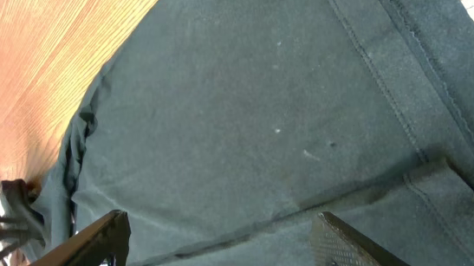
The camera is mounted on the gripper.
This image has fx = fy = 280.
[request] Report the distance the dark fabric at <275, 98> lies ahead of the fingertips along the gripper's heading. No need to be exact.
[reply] 13 cm
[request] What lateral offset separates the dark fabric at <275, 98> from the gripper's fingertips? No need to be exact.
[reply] right: 4 cm
